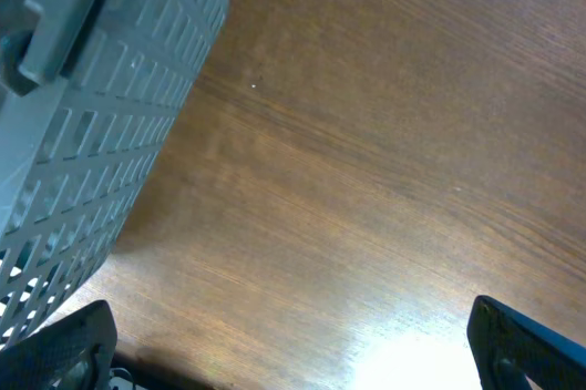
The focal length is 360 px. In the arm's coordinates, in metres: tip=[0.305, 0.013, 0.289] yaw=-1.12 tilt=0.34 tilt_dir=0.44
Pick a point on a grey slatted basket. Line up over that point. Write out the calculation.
Grey slatted basket: pixel (78, 134)
Going straight down, the gripper lands at: (294, 191)
Offset right in the picture ≈ -0.110 m
Offset up in the picture ≈ 0.052 m
Picture right, in the arm's axes = (cos(yaw), sin(yaw)) = (cos(-1.12), sin(-1.12)) = (0.436, -0.900)
Picture up, in the arm's axes = (-sin(yaw), cos(yaw)) = (0.900, 0.436)
Move = offset right × picture right + offset up × picture up = -0.110 × (0.436, -0.900) + 0.052 × (0.900, 0.436) = (-0.001, 0.122) m
Target = tip + move = (0.305, 0.013) + (-0.001, 0.122) = (0.304, 0.135) m
Distance to move = √((-0.001)² + 0.122²) = 0.122 m
Lined up before the move (within 0.02 m)? 0.122 ≥ 0.02, so no
